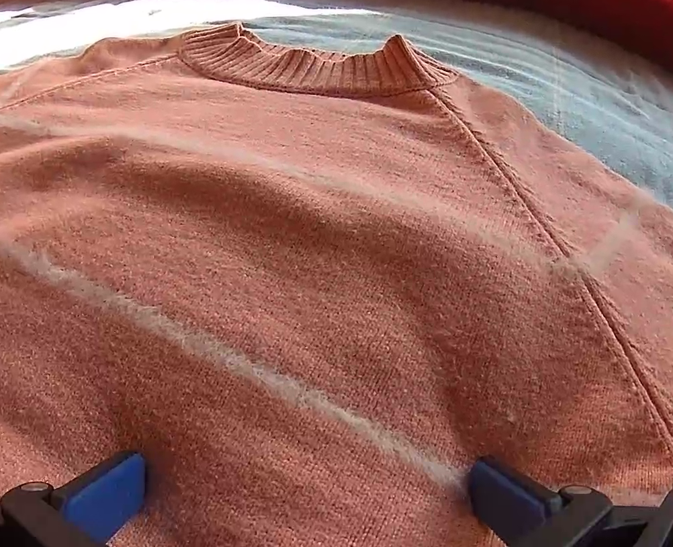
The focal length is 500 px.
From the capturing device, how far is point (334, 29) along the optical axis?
15.27 inches

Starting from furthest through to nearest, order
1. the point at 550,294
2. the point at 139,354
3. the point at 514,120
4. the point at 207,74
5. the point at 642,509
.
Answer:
1. the point at 207,74
2. the point at 514,120
3. the point at 550,294
4. the point at 139,354
5. the point at 642,509

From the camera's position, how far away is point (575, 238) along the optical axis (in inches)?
7.84

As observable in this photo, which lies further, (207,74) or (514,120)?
(207,74)

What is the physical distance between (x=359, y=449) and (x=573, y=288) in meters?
0.10

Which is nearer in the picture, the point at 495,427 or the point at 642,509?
the point at 642,509

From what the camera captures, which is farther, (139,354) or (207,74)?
(207,74)

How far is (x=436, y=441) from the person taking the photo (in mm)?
137

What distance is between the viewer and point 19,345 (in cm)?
15.3

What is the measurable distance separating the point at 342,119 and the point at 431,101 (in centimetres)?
5.3

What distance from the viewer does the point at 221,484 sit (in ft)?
0.41

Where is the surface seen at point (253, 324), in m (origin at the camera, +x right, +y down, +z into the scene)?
(-0.027, 0.016, 0.160)

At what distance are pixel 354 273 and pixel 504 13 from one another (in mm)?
457

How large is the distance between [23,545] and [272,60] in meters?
0.31

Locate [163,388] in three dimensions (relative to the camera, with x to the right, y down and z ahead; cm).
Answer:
(-5.3, 3.4, 14.4)

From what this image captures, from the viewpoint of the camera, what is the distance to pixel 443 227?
0.18 metres

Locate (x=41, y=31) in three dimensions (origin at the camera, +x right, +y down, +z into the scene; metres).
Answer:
(-0.324, -0.290, 0.451)

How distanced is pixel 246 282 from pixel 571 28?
0.52 m

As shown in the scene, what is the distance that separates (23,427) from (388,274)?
13.4 centimetres

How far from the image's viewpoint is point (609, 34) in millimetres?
468

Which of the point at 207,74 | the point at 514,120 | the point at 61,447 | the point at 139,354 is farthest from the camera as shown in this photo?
the point at 207,74

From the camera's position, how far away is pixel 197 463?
128mm

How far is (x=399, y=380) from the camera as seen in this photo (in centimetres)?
15.1
